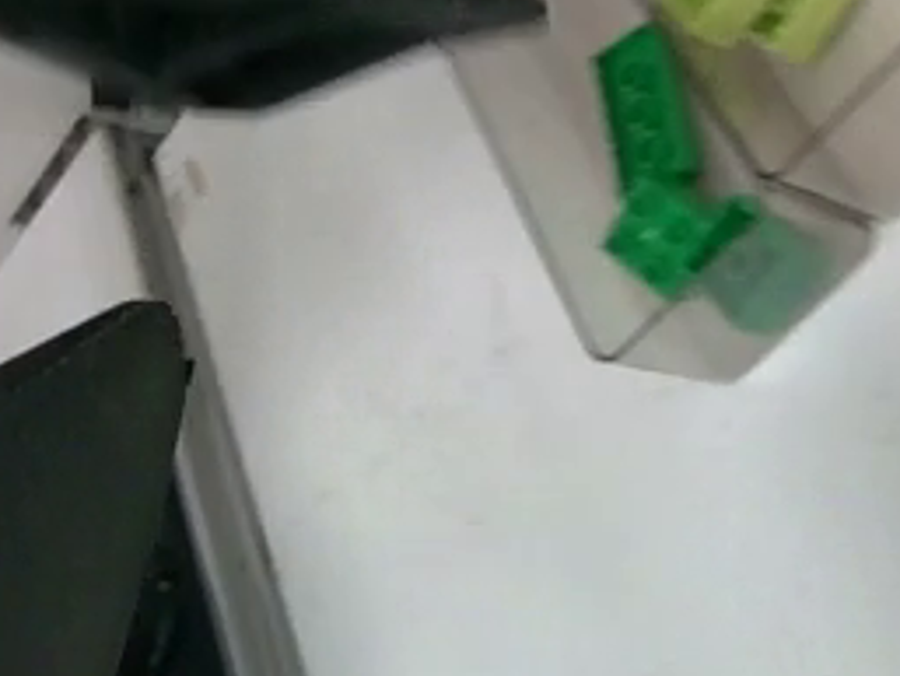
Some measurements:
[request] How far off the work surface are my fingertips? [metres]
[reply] The tips are 0.258 m up.
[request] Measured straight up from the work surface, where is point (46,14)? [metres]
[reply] Its height is 0.264 m.
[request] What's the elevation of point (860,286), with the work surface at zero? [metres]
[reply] Its height is 0.000 m.
